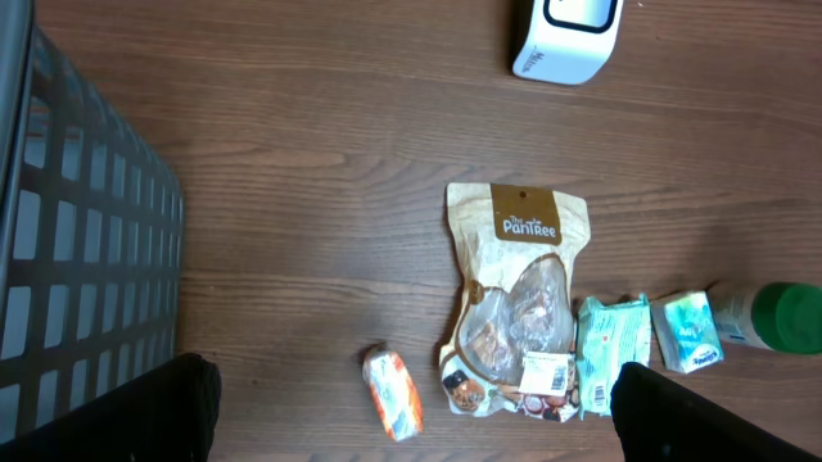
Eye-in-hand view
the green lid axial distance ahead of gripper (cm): 23.8
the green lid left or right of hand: right
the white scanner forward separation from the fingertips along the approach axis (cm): 36.8
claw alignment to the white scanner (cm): 15.0 right and 6.6 up
